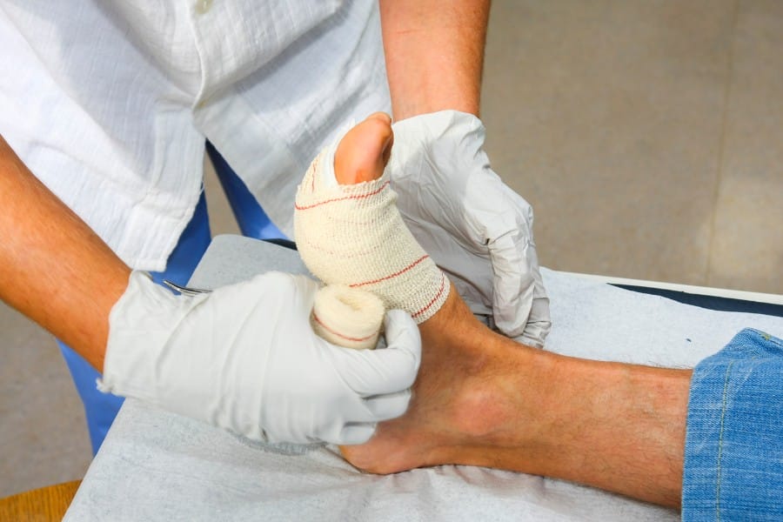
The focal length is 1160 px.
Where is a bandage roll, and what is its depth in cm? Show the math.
Pixel: (347, 316)
Endpoints: (313, 303), (380, 329)
Span in the image = √((380 - 313)² + (329 - 303)²) = 72 px
Real span ≈ 4.6 cm
Distance = focal length × real span / span in the image = 1160 × 4.6 / 72 = 74.1 cm
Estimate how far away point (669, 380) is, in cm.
84.3
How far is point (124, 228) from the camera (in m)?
0.940
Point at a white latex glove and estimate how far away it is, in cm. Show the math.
Pixel: (257, 360)
Endpoints: (110, 334), (408, 389)
Span in the image = √((408 - 110)² + (389 - 334)²) = 303 px
Real span ≈ 18.8 cm
Distance = focal length × real span / span in the image = 1160 × 18.8 / 303 = 72.0 cm
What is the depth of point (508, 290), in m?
0.866
